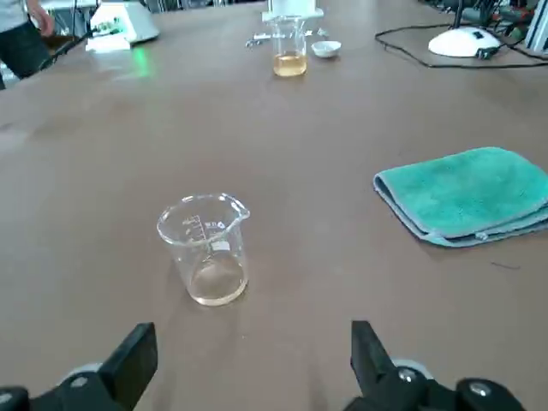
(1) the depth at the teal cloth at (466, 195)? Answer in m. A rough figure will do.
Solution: 0.32
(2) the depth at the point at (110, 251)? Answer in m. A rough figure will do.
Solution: 0.32
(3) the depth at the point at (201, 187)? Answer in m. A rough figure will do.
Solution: 0.39
